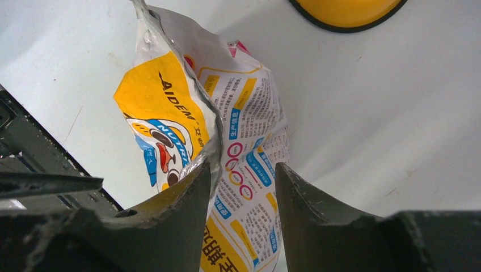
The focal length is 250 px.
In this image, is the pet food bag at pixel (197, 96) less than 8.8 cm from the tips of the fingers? Yes.
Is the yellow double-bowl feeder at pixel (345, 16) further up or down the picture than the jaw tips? Up.
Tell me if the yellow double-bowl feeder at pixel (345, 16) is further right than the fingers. Yes.
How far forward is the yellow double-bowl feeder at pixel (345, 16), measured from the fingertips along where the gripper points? Approximately 27.7 cm.
